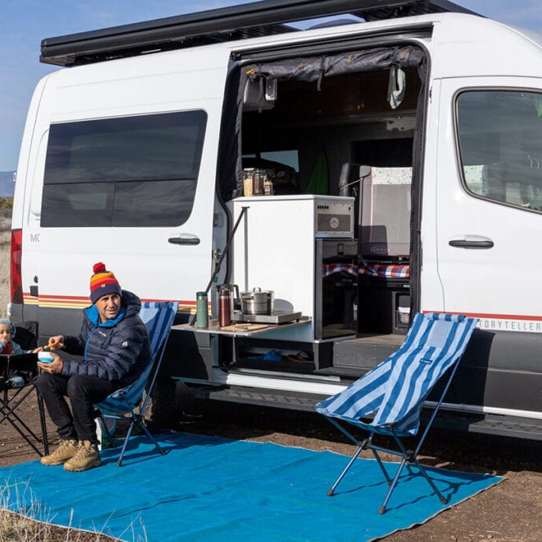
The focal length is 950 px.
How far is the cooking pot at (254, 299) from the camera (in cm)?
587.9
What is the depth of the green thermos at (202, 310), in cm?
589.5
